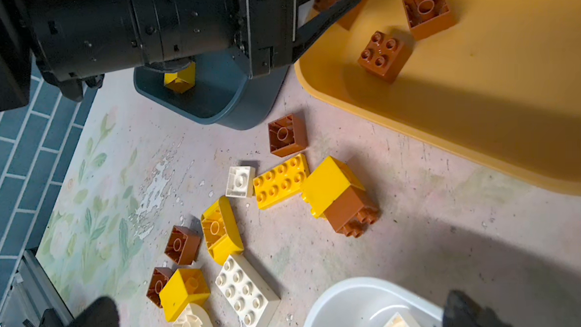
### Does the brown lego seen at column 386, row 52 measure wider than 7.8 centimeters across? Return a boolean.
False

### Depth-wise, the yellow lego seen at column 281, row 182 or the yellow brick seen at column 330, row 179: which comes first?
The yellow brick.

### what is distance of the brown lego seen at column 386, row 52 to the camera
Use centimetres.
Approximately 29 centimeters.

